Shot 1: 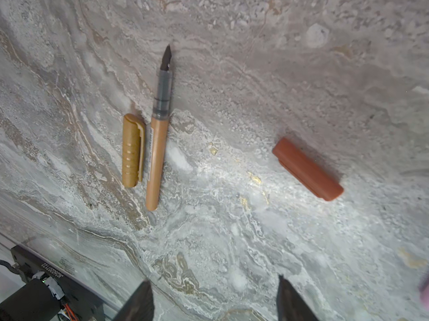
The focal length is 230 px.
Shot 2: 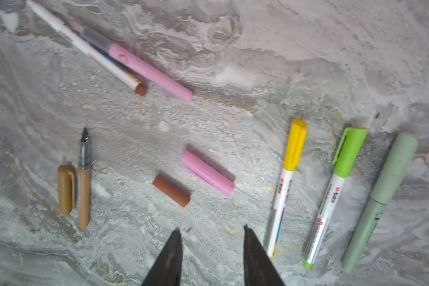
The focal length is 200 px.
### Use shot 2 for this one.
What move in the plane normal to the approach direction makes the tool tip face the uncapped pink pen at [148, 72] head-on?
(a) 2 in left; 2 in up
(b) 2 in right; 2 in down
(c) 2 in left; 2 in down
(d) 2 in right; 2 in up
(a)

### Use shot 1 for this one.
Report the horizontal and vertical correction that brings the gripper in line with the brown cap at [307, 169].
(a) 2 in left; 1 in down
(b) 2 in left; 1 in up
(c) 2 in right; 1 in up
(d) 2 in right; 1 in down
(c)

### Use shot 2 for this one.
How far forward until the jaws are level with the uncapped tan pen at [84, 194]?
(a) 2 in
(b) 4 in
(b)

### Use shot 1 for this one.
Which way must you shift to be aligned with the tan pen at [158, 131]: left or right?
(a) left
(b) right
(a)

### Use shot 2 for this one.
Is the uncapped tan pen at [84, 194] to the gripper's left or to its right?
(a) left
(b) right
(a)

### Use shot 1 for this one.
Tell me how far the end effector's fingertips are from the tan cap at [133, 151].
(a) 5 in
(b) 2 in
(a)

